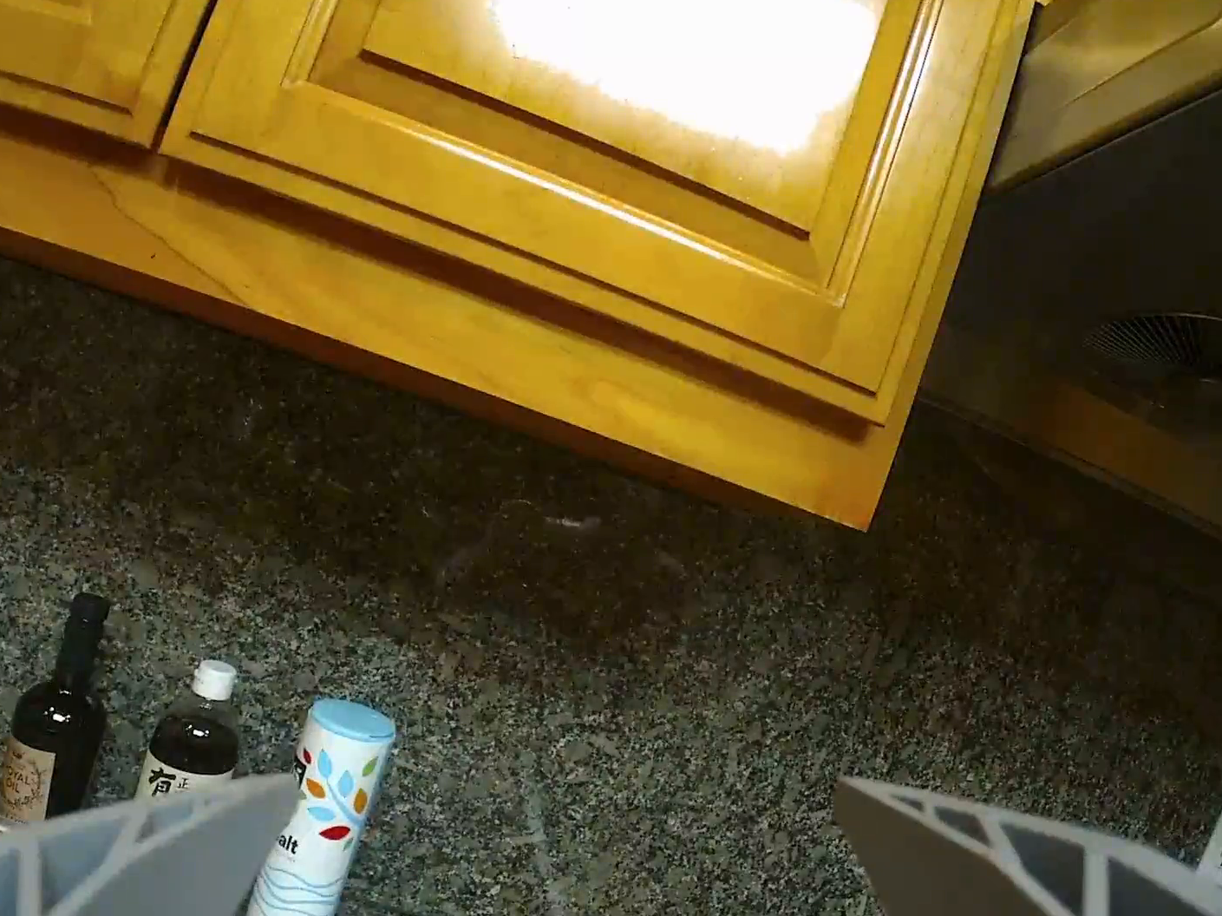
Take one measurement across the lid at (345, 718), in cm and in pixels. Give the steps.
Physical size ≈ 6.5 cm
Opposite edges: (312, 706), (393, 736)
Size in pixels = √((393 − 312)² + (736 − 706)²) = 86 px
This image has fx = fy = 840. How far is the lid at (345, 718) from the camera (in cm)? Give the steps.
Depth = focal length × physical size ÷ size in pixels = 840 × 6.5 ÷ 86 = 63.5 cm
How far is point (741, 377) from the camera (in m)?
0.47
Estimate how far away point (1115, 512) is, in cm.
81.8
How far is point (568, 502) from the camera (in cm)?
74.6
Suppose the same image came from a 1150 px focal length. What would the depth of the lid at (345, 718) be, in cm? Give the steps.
Depth = focal length × physical size ÷ size in pixels = 1150 × 6.5 ÷ 86 = 86.9 cm
